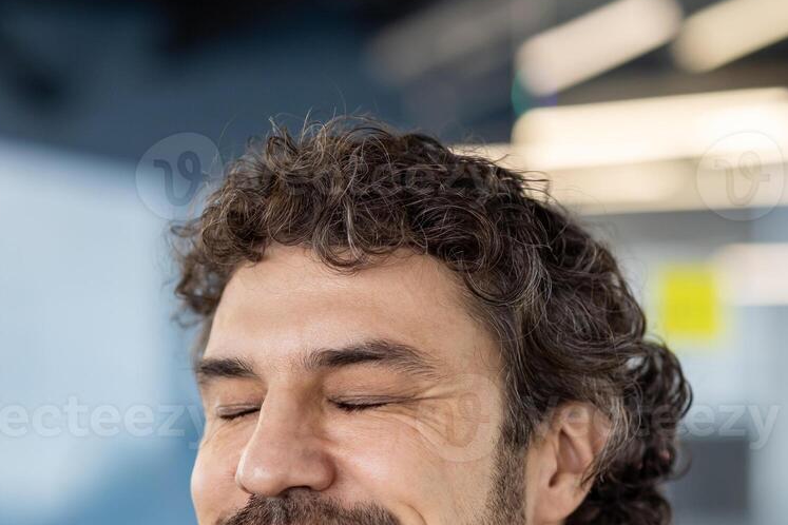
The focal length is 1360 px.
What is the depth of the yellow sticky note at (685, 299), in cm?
283.2
